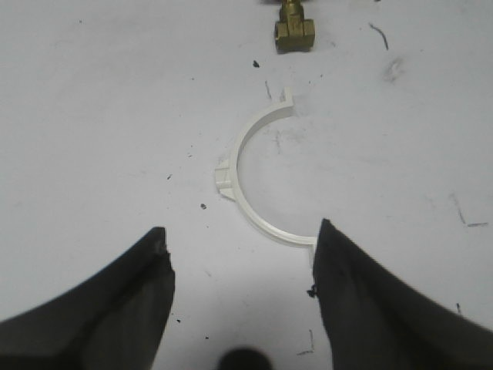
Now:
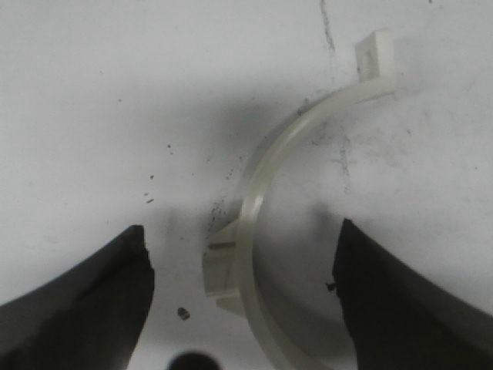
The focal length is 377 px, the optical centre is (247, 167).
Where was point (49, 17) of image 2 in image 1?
[152, 84]
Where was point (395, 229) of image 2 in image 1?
[301, 169]
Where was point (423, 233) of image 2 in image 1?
[314, 171]
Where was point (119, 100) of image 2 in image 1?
[179, 115]
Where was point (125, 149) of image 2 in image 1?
[180, 134]
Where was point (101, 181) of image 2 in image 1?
[168, 147]
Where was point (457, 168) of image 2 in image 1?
[326, 144]
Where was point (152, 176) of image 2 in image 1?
[191, 146]
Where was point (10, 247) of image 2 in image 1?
[123, 175]
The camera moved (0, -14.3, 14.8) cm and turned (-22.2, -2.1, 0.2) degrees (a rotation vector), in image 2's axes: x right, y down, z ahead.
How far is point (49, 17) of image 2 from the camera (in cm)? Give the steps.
Match in image 1: (152, 84)
Lens distortion: small
Corrected for the turn = (152, 84) rotated by (22.2, 2.1, -0.2) degrees = (150, -91)
Disparity in y = -91 - 17 = -108 px
Pixels from centre = -91 - 167 = -258 px
Depth = (focal length · move down - pixels from centre · move ahead) / disparity = (377 · (-14.3) - (-258) · 14.8) / (-108) = (-5391.1 - (-3818.4)) / (-108) = -1572.7 / (-108) = 14.6 cm
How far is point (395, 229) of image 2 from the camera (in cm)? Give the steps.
Match in image 1: (301, 169)
Lens distortion: small
Corrected for the turn = (301, 169) rotated by (22.2, 2.1, -0.2) degrees = (320, 15)
Disparity in y = 15 - 229 = -214 px
Pixels from centre = 15 - 167 = -152 px
Depth = (focal length · move down - pixels from centre · move ahead) / disparity = (377 · (-14.3) - (-152) · 14.8) / (-214) = (-5391.1 - (-2249.6)) / (-214) = -3141.5 / (-214) = 14.7 cm
